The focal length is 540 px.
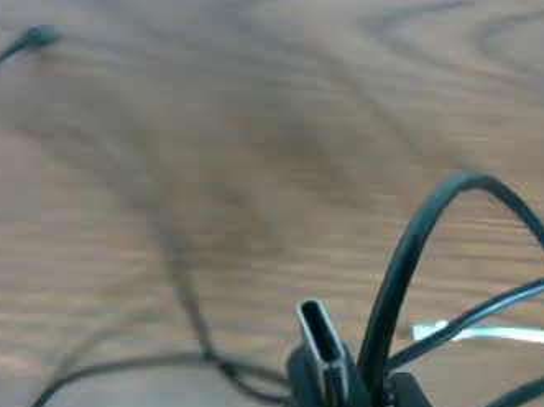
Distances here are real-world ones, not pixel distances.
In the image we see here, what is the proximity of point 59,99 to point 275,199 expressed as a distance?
15.3 centimetres

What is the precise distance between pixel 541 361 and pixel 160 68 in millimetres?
337

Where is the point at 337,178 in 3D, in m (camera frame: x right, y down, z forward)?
(0.047, -0.018, 0.376)

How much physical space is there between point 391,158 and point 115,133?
18.9 centimetres

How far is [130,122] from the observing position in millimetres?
374

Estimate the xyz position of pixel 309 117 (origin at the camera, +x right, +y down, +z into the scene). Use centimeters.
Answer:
(2.8, -6.2, 38.9)

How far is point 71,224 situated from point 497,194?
29.4 centimetres

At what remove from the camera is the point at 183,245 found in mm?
351

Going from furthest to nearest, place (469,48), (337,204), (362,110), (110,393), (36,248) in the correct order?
(469,48) → (362,110) → (337,204) → (36,248) → (110,393)

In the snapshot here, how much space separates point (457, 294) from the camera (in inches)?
14.10

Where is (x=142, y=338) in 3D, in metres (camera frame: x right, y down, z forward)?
(-0.075, 0.081, 0.331)

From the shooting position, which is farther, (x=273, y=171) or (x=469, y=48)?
(x=469, y=48)

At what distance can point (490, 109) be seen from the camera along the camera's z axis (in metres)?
0.409

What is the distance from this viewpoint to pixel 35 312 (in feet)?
1.085

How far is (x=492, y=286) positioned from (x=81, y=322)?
269 millimetres

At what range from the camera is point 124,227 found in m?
0.351

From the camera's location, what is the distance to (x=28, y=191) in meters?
0.353

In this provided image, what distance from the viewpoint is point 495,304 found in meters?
0.355

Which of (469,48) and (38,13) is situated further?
(469,48)

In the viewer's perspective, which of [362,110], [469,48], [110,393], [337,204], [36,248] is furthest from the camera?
[469,48]

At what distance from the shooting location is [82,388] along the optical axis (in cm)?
32.0

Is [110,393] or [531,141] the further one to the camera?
[531,141]

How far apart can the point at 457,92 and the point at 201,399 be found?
291 mm
